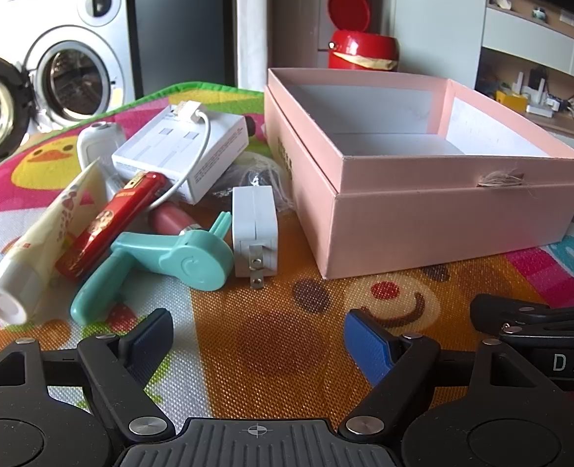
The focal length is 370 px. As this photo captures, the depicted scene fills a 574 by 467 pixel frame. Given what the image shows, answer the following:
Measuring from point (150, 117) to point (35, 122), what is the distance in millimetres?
1291

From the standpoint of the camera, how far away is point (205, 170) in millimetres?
215

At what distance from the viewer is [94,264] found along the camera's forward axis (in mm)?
177

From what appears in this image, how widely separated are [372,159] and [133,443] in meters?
0.14

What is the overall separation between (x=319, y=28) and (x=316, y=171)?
1.32 meters

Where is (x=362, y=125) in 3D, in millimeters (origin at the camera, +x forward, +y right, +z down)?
(354, 77, -107)

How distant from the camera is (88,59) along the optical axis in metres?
1.21

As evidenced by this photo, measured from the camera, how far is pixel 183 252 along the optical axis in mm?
165

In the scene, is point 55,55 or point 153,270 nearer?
point 153,270

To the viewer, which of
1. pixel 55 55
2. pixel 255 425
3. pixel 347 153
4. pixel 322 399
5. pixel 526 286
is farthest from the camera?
pixel 55 55

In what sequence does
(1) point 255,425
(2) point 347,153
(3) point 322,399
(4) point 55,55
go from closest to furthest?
(1) point 255,425 → (3) point 322,399 → (2) point 347,153 → (4) point 55,55

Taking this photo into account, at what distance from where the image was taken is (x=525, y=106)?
5.378ft

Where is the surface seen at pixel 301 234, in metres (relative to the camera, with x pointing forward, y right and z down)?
(0.223, 0.009, 0.001)

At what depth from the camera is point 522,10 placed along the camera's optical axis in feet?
4.32

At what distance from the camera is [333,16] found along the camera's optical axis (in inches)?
46.48

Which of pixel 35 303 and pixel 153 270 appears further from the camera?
pixel 153 270

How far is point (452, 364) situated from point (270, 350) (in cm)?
8.6

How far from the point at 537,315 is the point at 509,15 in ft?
5.97

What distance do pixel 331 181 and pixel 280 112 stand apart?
4.26 inches

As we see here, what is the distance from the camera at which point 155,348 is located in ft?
0.38

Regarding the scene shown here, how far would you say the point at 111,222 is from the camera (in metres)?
0.19

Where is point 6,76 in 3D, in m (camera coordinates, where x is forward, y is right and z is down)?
(1.034, -1.085, -0.619)

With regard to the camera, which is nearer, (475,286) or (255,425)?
(255,425)
